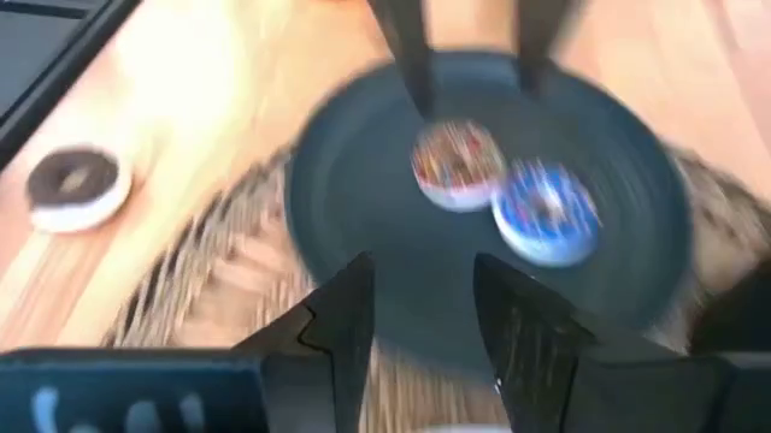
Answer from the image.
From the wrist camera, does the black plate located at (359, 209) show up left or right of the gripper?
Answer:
left
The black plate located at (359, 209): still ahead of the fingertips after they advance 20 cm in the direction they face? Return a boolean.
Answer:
False
